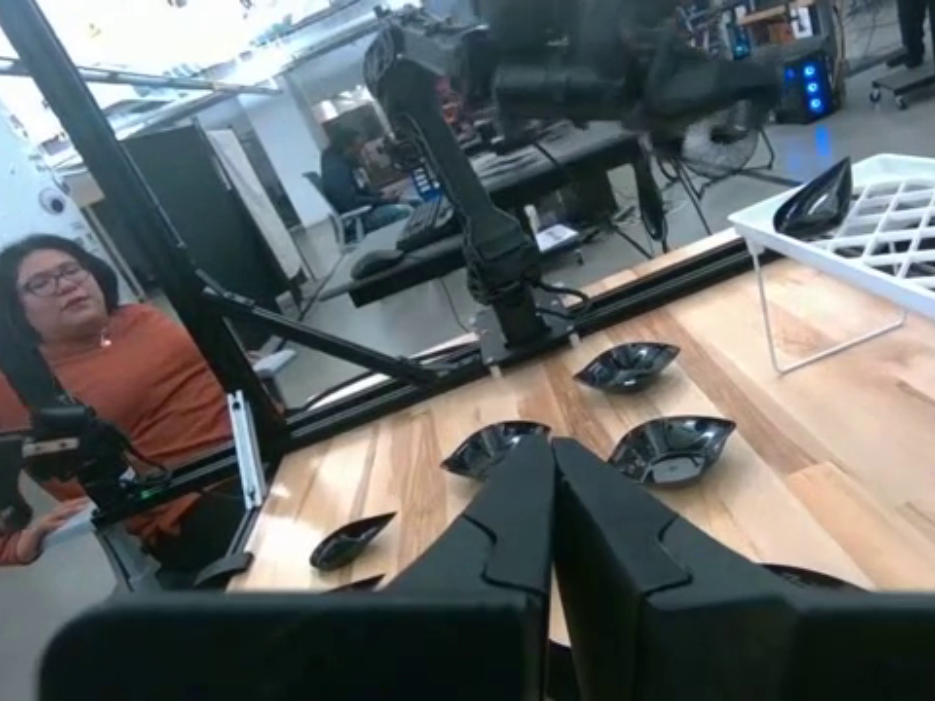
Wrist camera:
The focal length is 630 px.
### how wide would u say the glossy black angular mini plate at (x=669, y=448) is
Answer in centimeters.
8.9 cm.

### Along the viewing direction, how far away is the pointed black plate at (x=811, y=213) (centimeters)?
44.7 cm.

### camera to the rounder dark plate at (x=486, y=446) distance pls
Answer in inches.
25.1 in.

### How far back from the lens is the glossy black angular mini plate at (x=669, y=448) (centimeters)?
51.8 cm.

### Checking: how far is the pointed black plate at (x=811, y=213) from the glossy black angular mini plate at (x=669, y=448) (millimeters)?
209 mm.

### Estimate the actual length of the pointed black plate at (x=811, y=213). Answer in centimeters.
6.0 cm.

